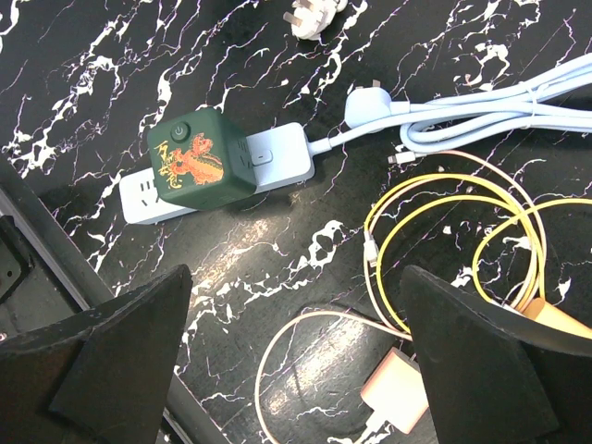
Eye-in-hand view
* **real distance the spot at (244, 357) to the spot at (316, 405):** 2.8 in.
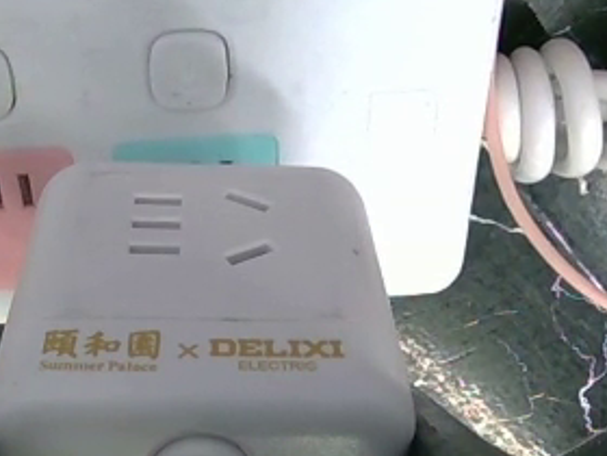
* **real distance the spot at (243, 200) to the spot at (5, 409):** 2.1 in.
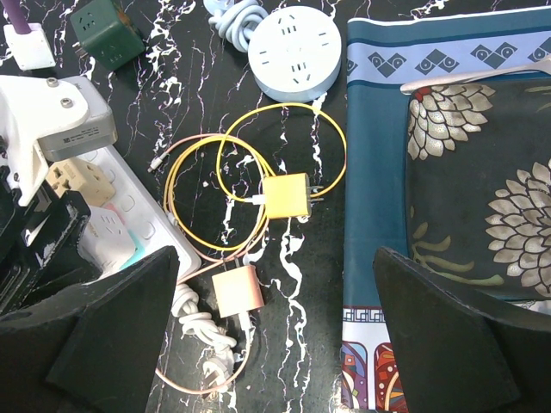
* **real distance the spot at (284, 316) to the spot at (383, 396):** 4.4 in.
